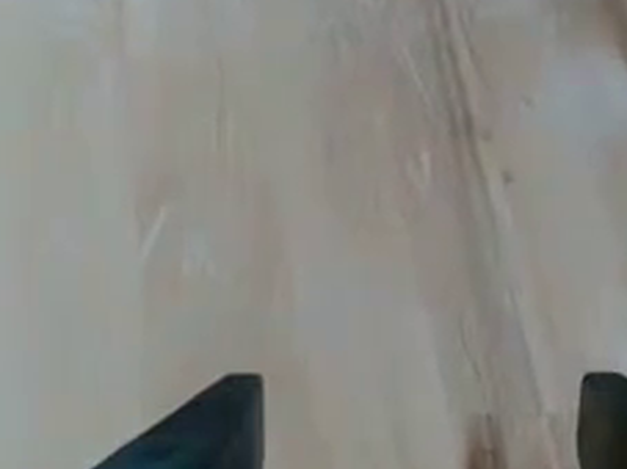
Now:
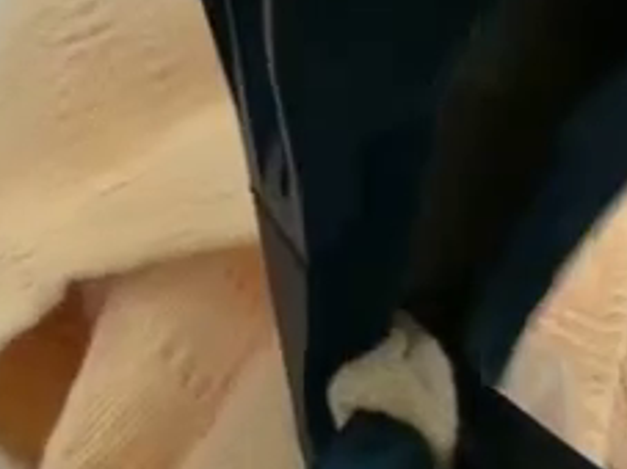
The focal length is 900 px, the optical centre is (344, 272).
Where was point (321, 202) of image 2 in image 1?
moved
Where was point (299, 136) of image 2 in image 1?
moved
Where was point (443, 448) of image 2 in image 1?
on the gripper
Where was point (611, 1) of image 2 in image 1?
moved
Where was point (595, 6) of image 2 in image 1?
moved
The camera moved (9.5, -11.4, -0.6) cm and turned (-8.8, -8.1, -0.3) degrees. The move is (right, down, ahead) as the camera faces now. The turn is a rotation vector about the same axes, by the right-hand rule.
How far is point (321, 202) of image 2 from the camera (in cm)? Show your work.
Match in image 1: it moved, so can't triangulate
Depth by eye ≈ 9.3 cm
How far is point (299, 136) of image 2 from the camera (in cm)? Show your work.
Match in image 1: it moved, so can't triangulate
Depth by eye ≈ 8.8 cm
